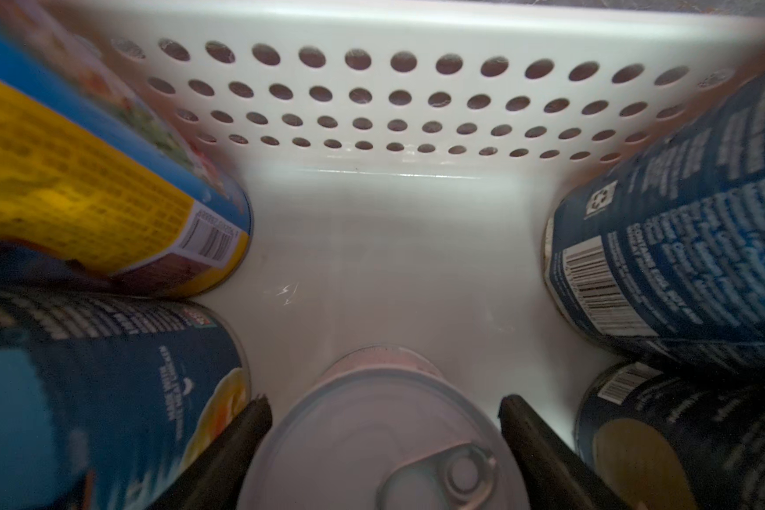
What distance is the basket at x=377, y=23 from the robot's fingertips? I need it in centimeters.
=> Approx. 11.0 centimeters.
How much should the claw move across and up or down to aim at the cans at x=81, y=174? I need it in centimeters.
=> Left by 6.6 centimeters, up by 7.2 centimeters.
